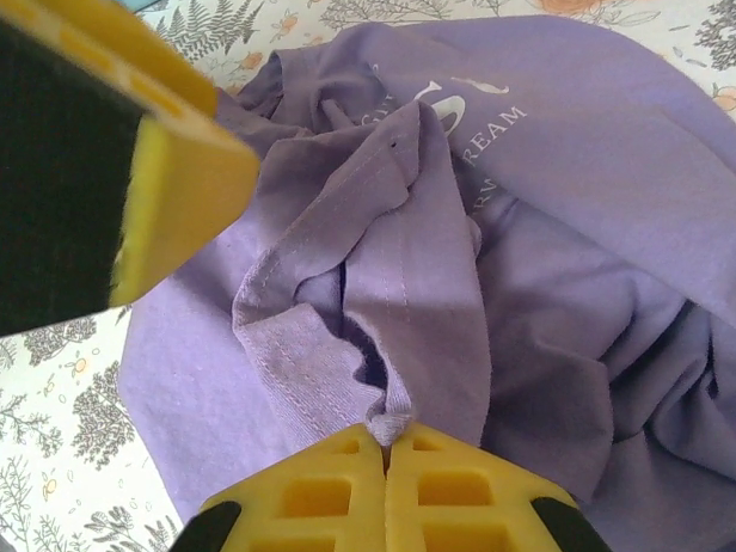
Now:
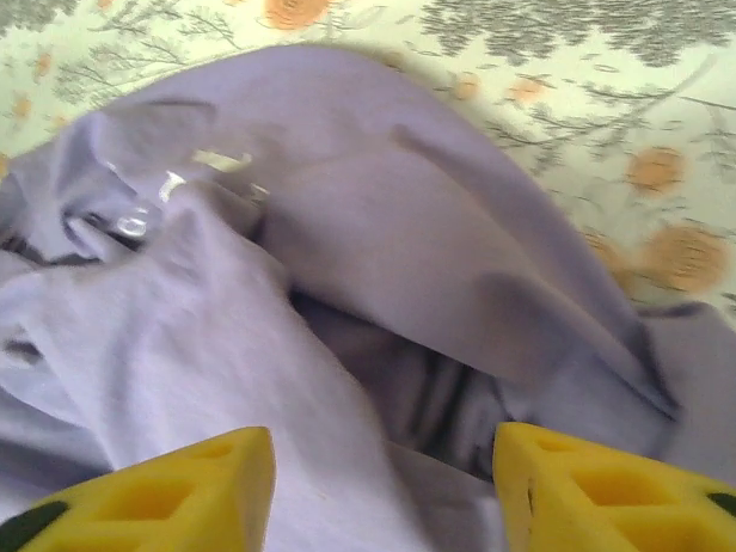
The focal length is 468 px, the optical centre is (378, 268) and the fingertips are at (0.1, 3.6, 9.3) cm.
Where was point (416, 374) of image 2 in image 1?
[620, 309]
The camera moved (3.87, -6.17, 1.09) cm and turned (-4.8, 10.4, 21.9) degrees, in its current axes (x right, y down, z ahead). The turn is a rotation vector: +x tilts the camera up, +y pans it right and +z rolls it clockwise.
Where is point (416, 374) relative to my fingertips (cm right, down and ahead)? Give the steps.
Match in image 1: (620, 309)
Lens distortion: small
With the camera's turn undone = (620, 309) rotated by (4.8, -10.4, -21.9) degrees = (514, 198)
Disparity in y = 198 - 374 = -176 px
Pixels from centre = 198 - 268 = -70 px
Depth = (focal length * move down - pixels from centre * move ahead) / disparity = (468 * (-6.17) - (-70) * 1.09) / (-176) = (-2887.56 - (-76.3)) / (-176) = -2811.26 / (-176) = 16.0 cm
Right of the camera = (x - centre x) * depth / focal length = (416 - 378) * 16.0 / 468 = 1.3 cm
Down from the camera = (y - centre y) * depth / focal length = (374 - 268) * 16.0 / 468 = 3.6 cm
Offset = (right, down, depth) - fingertips = (1.3, 3.6, 16.0) - (0.1, 3.6, 9.3) = (1.2, 0.0, 6.7) cm
Is that point where the fingertips would close? no
